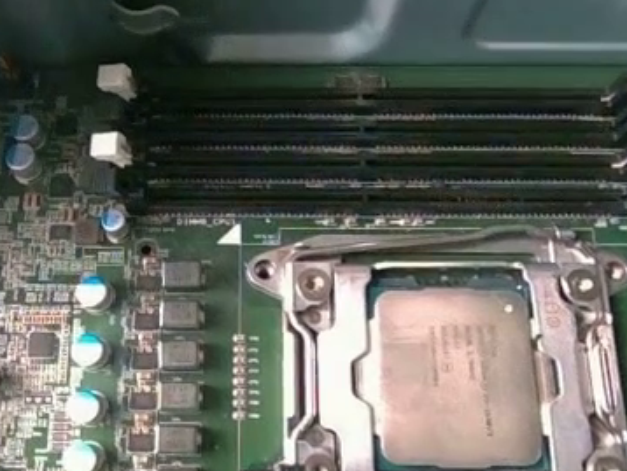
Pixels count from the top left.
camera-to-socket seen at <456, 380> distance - 17.5 centimeters
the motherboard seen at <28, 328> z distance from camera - 17.6 centimeters
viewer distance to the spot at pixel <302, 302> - 18.0 centimeters
